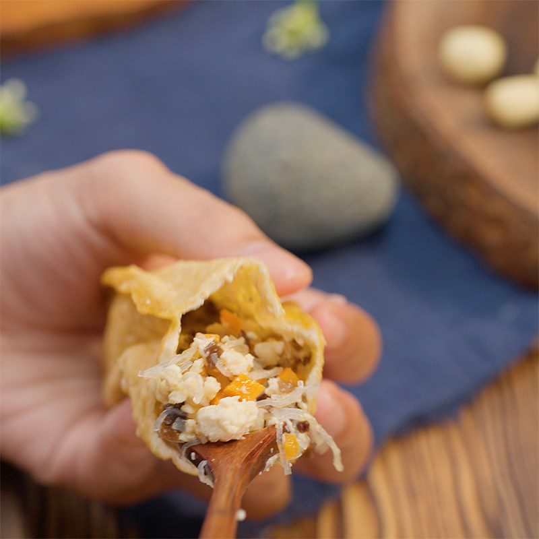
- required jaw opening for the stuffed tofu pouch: 2.0 in.
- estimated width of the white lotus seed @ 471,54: 0.9 in.
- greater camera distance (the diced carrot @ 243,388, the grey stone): The grey stone.
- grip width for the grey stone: 1.9 in.
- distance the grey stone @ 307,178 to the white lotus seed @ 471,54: 3.1 in.
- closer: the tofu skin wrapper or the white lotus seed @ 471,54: The tofu skin wrapper.
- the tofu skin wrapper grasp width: 1.9 in.
